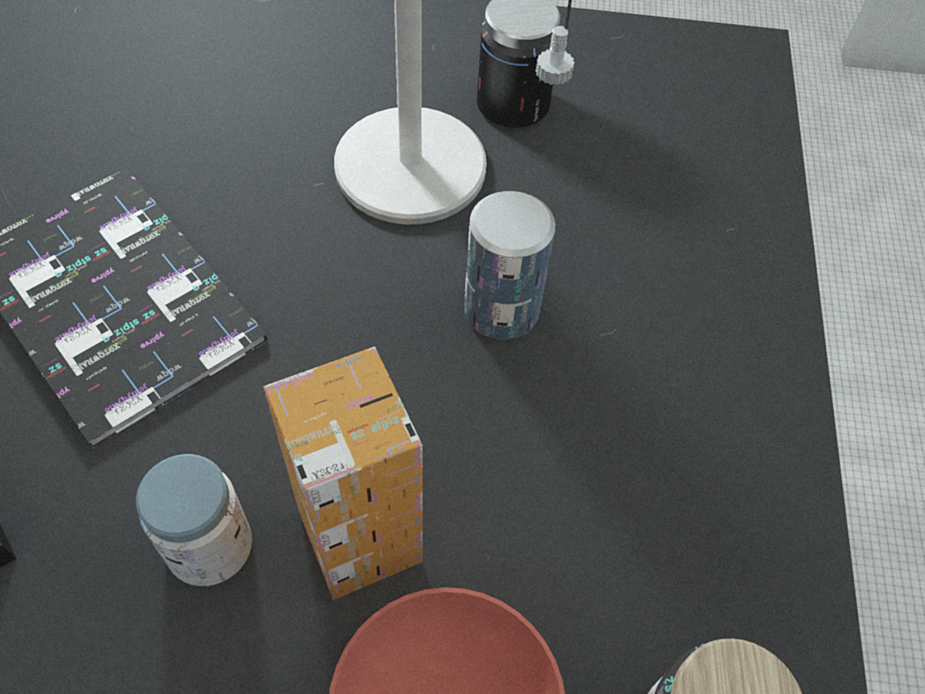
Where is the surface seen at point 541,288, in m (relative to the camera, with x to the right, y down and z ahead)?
(0.065, -0.048, 0.755)

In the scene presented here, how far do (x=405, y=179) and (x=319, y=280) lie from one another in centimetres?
13.3

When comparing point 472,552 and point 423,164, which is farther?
point 423,164

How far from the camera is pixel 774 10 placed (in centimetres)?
252.3

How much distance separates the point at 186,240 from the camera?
0.826 metres

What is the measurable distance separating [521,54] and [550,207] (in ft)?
0.467

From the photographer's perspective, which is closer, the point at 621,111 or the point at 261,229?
the point at 261,229

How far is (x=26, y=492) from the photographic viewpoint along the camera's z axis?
2.311 ft

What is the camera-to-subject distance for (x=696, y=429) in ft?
2.478

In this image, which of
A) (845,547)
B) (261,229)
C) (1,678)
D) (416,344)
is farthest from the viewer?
(261,229)

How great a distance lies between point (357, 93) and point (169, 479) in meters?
0.496

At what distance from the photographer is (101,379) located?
2.450 ft

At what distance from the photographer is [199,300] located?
792 millimetres

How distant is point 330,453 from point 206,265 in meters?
0.357

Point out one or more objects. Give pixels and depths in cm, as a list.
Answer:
- bolt (556, 59): 71.6 cm
- can (507, 264): 70.2 cm

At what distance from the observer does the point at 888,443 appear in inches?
71.44

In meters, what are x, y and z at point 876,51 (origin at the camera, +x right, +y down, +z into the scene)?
(1.056, -0.755, 2.357)

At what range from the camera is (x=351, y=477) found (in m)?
0.516
